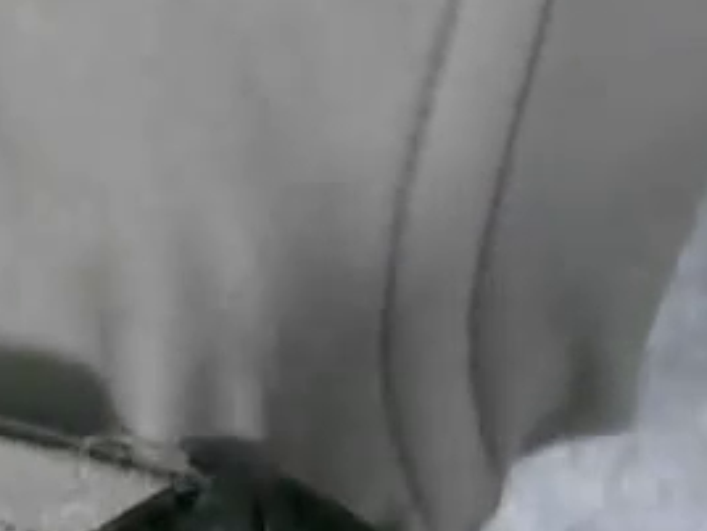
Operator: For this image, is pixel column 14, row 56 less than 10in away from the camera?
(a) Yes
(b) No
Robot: a
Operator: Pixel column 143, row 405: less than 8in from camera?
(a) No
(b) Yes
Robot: b
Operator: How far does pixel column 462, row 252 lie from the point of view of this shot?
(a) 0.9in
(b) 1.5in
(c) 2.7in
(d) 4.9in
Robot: d
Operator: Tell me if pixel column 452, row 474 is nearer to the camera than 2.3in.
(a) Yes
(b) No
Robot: b
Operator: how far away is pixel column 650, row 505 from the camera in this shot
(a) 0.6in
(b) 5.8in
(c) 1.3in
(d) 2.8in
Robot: b
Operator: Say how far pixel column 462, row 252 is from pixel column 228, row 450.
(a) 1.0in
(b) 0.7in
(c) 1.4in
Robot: c
